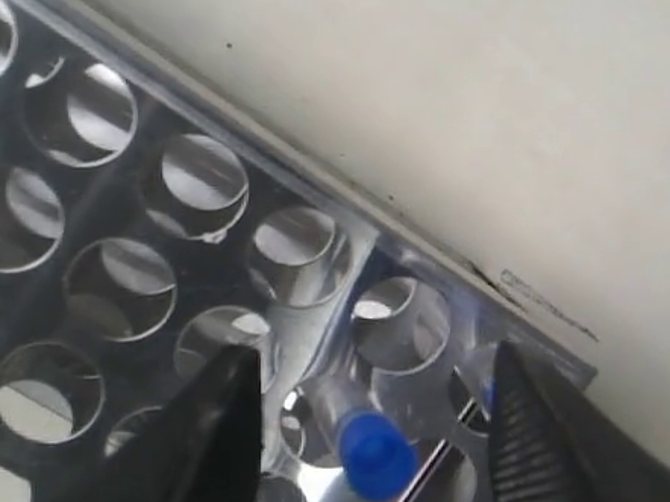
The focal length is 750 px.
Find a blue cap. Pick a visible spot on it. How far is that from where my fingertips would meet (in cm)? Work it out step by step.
Where the fingertips would meet: at (379, 398), depth ≈ 12.0 cm
Blue cap: at (379, 461), depth ≈ 12.9 cm
Forward = object depth − fingertip depth = 12.9 − 12.0 = 0.9 cm
Right of the fingertips ≈ 0.0 cm
Down from the fingertips ≈ 1.3 cm
Total distance = √(forward² + right² + down²) = √(0.9² + 0.0² + 1.3²) = 1.6 cm
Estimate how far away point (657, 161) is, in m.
0.256
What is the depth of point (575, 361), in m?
0.169
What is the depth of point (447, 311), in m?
0.162
